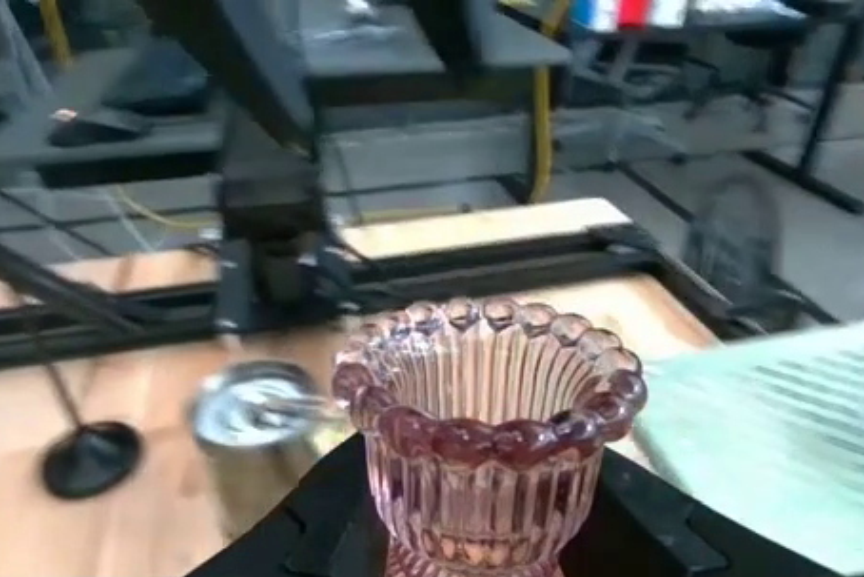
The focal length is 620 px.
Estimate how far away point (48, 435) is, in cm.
46.2
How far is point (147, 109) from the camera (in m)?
0.84
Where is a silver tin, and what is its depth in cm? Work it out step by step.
Pixel: (255, 400)
Opposite edges: (205, 460), (315, 426)
Size in the image = √((315 - 205)² + (460 - 426)²) = 115 px
Physical size ≈ 6.4 cm
Distance = focal length · physical size / size in the image = 620 · 6.4 / 115 = 34.5 cm
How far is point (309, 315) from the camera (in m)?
0.55
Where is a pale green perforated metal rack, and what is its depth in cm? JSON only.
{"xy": [775, 429], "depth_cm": 26.3}
